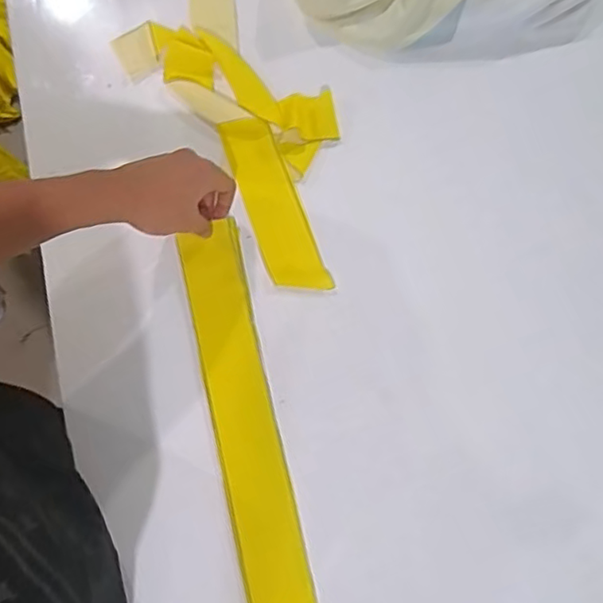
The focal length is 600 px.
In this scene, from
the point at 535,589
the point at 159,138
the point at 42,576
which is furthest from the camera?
the point at 159,138

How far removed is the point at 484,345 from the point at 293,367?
0.672 ft

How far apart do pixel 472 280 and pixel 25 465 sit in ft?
1.547

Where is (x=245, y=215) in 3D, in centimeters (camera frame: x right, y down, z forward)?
(-6.3, -9.7, 66.2)

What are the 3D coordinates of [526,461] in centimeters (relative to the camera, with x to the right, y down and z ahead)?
(22.4, 15.8, 63.4)

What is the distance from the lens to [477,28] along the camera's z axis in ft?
2.306

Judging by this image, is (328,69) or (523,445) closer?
(523,445)

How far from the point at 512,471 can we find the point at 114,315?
0.439m

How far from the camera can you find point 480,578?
0.619 metres

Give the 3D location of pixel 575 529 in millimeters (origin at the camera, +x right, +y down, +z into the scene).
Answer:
(262, 217, 618)

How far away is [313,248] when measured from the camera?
0.669 metres

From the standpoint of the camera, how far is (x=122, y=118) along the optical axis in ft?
2.207

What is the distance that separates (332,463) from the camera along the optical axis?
0.635 meters

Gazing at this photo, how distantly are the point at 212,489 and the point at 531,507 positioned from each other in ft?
1.038

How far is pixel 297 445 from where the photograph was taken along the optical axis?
0.628 metres

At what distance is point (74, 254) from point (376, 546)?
43.3 cm

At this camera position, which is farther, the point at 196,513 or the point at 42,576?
the point at 196,513

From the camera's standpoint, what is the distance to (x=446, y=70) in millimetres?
706

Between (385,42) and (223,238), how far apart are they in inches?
12.40

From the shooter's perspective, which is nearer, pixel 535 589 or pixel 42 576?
pixel 42 576

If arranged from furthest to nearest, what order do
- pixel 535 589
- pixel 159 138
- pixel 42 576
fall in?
pixel 159 138, pixel 535 589, pixel 42 576

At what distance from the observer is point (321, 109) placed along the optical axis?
0.685 metres

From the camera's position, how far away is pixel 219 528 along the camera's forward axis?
24.25 inches
